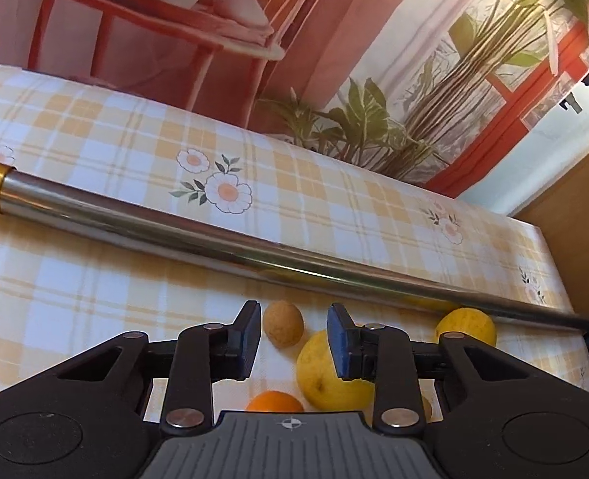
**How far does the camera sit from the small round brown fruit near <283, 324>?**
0.220 meters

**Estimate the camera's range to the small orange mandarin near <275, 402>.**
0.177 meters

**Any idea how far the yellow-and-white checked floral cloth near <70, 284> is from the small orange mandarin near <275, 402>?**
0.133 meters

